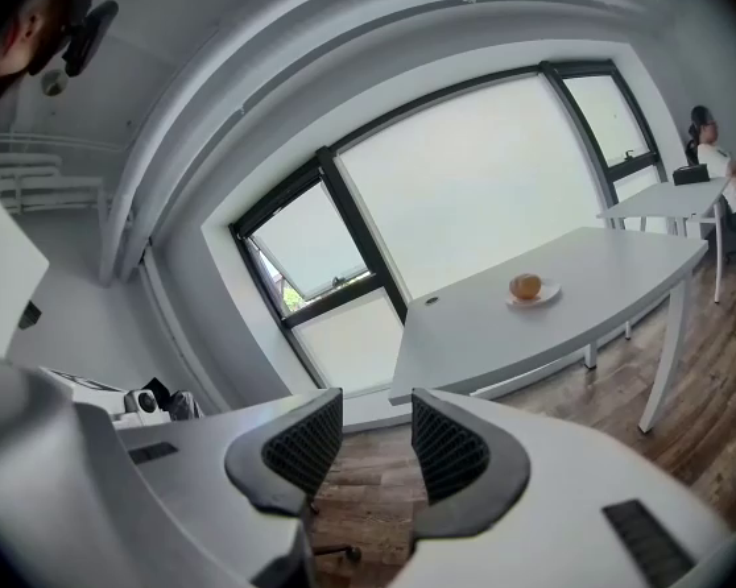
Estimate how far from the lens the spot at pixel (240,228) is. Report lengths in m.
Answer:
around 1.354 m
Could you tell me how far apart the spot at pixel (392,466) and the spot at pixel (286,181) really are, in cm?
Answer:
around 184.8 cm
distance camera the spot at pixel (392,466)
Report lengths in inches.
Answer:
around 35.5 in
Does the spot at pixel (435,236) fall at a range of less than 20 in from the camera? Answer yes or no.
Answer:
no
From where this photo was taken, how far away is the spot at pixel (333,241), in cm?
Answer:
around 142.0 cm
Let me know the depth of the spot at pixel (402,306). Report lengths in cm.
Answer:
around 121.2 cm
